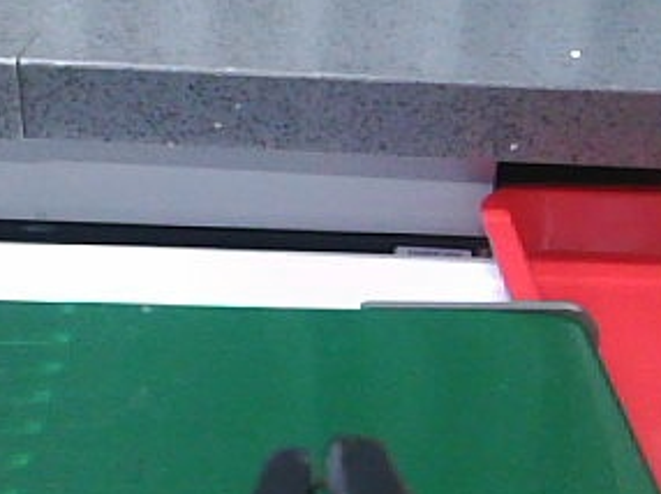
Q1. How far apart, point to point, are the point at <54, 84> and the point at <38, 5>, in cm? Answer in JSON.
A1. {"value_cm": 9.1}

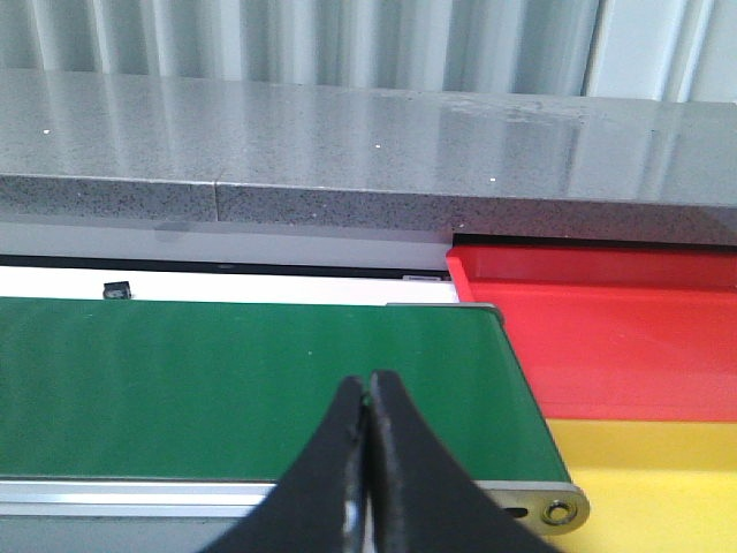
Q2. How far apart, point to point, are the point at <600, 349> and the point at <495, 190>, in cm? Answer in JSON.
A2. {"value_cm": 16.8}

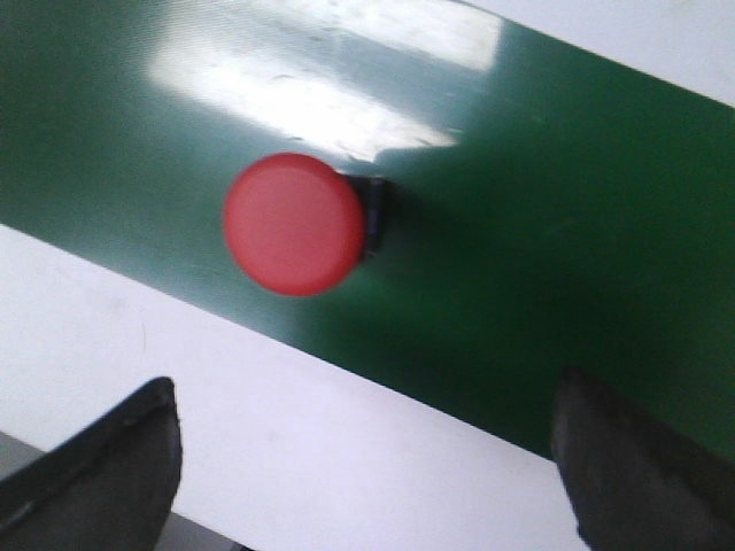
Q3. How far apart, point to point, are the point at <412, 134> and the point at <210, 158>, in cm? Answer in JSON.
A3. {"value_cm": 8.0}

